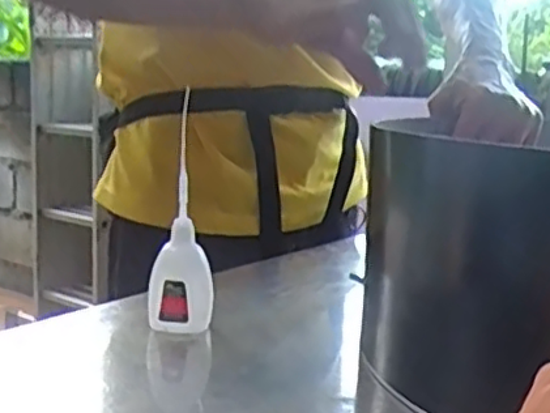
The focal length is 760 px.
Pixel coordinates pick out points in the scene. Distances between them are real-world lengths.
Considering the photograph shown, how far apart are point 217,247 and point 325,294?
0.171 meters

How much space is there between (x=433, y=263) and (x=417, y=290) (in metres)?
0.022

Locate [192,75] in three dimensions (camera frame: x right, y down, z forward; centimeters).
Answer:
(-8.4, -13.5, 78.7)

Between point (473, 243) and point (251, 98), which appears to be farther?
point (251, 98)

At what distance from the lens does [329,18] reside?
1.850ft

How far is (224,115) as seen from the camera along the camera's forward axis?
0.787 meters

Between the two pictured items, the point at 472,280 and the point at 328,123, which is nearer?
the point at 472,280

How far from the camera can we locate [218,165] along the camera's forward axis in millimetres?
764

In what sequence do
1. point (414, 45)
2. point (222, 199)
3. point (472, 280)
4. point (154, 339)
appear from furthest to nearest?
point (222, 199)
point (414, 45)
point (154, 339)
point (472, 280)

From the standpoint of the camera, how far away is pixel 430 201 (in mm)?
469

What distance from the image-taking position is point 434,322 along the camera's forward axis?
1.587 feet

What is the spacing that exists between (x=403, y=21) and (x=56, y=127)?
2.025m

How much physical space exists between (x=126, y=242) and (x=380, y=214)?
380mm

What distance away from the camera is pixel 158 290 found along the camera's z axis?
54.1 cm

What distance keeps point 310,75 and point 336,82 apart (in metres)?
0.035

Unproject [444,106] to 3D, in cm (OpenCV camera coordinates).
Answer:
(15.1, -8.9, 67.3)

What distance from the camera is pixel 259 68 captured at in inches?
30.59

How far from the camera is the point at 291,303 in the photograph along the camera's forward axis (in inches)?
25.17

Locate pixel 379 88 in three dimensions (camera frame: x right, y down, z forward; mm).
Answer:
(120, -136, 877)

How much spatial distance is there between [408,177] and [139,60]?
15.38 inches

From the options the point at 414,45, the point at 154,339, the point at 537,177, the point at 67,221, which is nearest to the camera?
the point at 537,177

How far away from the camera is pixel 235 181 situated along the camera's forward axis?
78.2 cm
